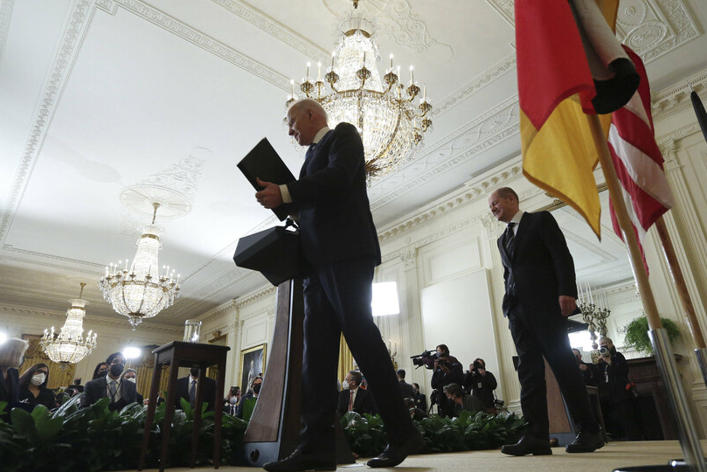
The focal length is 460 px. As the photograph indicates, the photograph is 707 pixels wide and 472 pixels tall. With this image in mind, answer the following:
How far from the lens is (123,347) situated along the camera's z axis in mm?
12426

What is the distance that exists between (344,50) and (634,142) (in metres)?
3.05

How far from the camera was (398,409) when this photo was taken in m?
1.44

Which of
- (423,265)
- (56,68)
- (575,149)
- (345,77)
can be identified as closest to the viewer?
(575,149)

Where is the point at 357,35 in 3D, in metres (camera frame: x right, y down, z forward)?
(0.04, -1.71, 3.92)

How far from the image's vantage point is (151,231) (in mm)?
7610

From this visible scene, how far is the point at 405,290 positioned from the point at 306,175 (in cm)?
572

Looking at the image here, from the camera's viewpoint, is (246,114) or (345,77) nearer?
(345,77)

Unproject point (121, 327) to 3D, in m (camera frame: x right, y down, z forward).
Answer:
(-6.12, 2.41, 12.55)

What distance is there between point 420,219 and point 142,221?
14.9 feet

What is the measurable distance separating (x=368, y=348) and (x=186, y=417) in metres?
1.49

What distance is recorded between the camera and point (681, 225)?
436cm

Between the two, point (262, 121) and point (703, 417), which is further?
point (262, 121)

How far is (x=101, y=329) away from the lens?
12.3 meters

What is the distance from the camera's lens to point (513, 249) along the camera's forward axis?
226cm

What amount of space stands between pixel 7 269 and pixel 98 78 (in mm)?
6669

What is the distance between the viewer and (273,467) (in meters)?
1.50

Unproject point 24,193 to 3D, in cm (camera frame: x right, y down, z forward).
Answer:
(-467, -60, 682)

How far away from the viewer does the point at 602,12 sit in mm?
1186

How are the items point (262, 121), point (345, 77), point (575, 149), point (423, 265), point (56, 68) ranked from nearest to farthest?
1. point (575, 149)
2. point (345, 77)
3. point (56, 68)
4. point (262, 121)
5. point (423, 265)

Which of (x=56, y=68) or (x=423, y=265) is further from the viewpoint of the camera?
(x=423, y=265)

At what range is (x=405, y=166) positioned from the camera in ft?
20.6

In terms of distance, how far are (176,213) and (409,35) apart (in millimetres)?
4813
